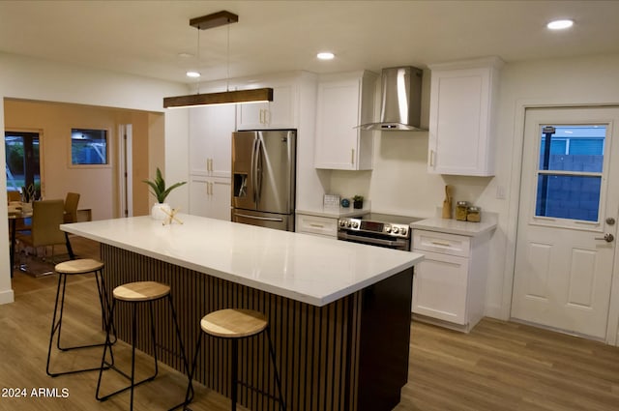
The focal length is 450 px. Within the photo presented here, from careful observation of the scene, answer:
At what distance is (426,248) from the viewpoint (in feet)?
13.0

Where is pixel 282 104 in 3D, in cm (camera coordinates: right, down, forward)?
(-29, -109, 483)

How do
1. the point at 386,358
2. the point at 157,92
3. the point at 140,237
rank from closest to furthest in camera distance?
1. the point at 386,358
2. the point at 140,237
3. the point at 157,92

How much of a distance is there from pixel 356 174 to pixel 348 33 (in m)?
2.00

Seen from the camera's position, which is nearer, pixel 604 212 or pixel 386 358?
pixel 386 358

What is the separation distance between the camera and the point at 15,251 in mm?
6434

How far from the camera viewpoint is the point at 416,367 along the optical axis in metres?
3.19

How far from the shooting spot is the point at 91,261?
126 inches

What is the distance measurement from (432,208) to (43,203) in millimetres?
4448

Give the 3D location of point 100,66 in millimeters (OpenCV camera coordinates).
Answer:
(-2195, -1460, 4691)

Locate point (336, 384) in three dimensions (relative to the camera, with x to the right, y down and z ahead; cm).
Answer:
(13, 90, 224)

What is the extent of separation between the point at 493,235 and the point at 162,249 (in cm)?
302

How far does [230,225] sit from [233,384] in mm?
1716

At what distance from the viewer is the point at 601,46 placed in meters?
3.37

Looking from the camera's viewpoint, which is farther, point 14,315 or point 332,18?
point 14,315

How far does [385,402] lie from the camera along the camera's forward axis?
8.38ft

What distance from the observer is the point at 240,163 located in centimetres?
511

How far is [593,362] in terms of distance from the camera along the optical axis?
338 cm

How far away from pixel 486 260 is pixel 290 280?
8.94ft

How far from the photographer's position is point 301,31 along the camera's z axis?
3213 mm

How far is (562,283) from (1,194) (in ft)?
17.0

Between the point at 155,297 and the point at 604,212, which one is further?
the point at 604,212

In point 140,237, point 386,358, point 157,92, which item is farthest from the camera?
point 157,92
